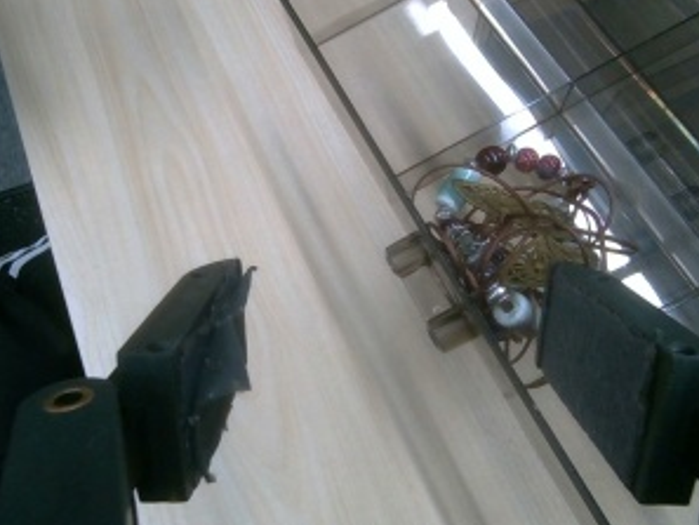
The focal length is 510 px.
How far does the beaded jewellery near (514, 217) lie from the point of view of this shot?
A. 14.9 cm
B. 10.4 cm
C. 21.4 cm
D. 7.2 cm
A
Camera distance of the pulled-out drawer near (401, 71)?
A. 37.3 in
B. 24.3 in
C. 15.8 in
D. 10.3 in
D
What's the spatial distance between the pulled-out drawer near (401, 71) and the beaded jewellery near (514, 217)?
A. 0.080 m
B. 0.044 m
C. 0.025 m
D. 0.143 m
D
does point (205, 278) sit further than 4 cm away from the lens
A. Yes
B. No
A
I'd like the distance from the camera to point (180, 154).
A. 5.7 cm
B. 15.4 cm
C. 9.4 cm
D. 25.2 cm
D
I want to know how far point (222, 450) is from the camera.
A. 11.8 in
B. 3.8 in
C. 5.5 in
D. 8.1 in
D
